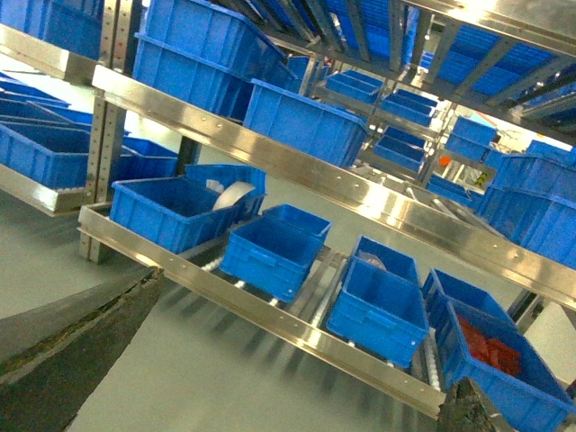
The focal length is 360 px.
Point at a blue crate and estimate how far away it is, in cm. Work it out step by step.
Position in the image: (310, 126)
Edges: (250, 104), (361, 146)
Size in pixels = sqrt((361 - 250)^2 + (146 - 104)^2) = 119 px
Actual size ≈ 39.5 cm
Depth = focal length * actual size / size in pixels = 360 * 39.5 / 119 = 119.5 cm
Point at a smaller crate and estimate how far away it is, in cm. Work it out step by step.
Position in the image: (379, 314)
Edges: (341, 291), (426, 335)
Size in pixels = sqrt((426 - 341)^2 + (335 - 291)^2) = 96 px
Actual size ≈ 30.1 cm
Depth = focal length * actual size / size in pixels = 360 * 30.1 / 96 = 112.9 cm
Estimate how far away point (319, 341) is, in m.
1.212
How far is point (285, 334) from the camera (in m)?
1.244
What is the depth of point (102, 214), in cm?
142.8
